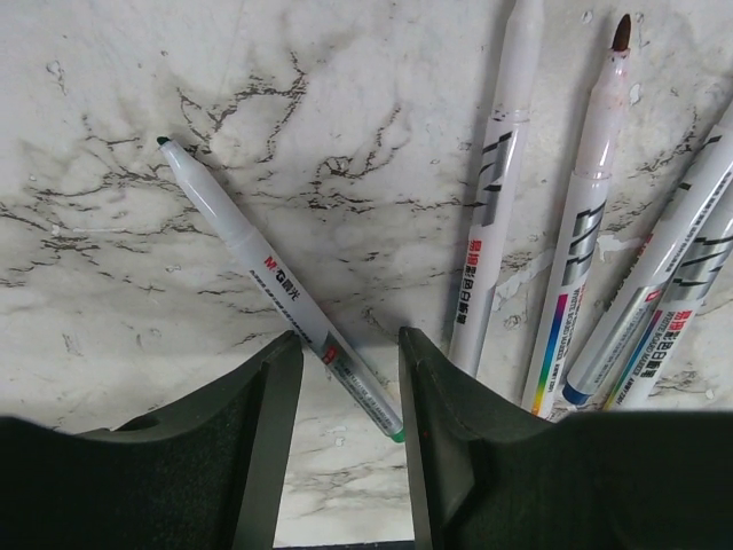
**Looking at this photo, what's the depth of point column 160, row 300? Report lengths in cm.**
13.9 cm or so.

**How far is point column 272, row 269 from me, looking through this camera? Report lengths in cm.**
Close to 12.8 cm.

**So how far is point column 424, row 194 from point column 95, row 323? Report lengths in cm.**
Estimated: 11.1 cm.

